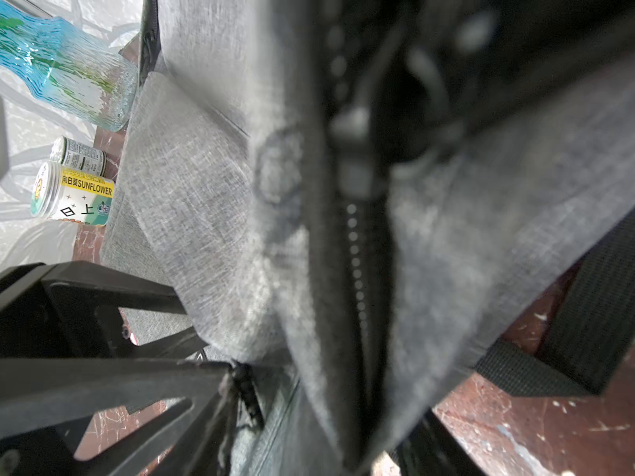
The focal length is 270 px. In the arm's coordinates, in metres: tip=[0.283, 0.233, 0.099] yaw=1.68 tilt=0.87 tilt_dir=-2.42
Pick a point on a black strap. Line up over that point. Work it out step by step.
Black strap: at (620, 278)
Spot straight below the gripper: (396, 354)
Offset right in the image ~ 0.102 m
Offset up in the image ~ 0.040 m
Image right, in the arm's axes = (cos(yaw), sin(yaw)) = (cos(1.68), sin(1.68)) = (-0.109, 0.994)
Image up, in the arm's axes = (-sin(yaw), cos(yaw)) = (-0.994, -0.109)
Move = offset right * image right + offset up * image up = 0.102 * (-0.109, 0.994) + 0.040 * (-0.994, -0.109) = (-0.051, 0.097) m
New position = tip + move = (0.283, 0.233) + (-0.051, 0.097) = (0.232, 0.330) m
Distance to move = sqrt((-0.051)**2 + 0.097**2) = 0.110 m
Already lined up (within 0.02 m)? 0.110 >= 0.02, so no
